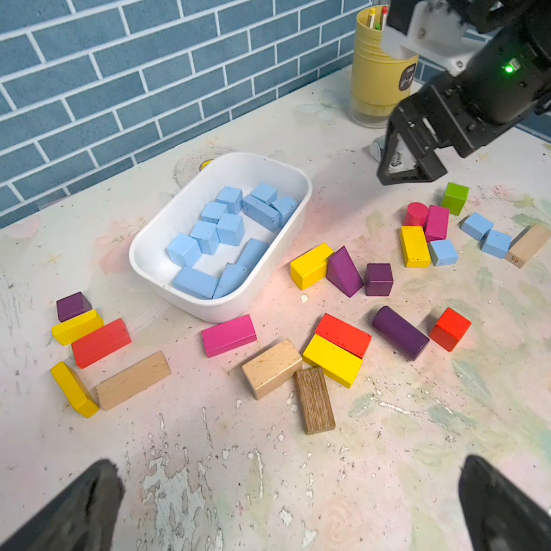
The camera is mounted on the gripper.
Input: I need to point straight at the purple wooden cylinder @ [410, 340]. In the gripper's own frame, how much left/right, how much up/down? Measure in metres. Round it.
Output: 0.13 to the right, 0.15 down
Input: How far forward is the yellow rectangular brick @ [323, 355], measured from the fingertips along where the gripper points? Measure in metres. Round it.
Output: 0.23
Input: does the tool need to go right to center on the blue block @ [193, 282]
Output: No
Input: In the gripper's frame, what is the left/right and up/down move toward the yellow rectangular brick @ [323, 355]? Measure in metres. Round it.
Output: 0.04 to the right, 0.16 down
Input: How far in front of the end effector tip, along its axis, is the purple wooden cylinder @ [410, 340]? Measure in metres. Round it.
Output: 0.24
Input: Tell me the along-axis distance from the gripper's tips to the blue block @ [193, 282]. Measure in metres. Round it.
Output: 0.31
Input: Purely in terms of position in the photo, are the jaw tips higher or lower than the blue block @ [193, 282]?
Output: Lower
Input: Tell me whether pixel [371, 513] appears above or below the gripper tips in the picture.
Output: Below
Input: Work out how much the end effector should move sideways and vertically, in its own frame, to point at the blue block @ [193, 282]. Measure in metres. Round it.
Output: 0.12 to the left, 0.13 down
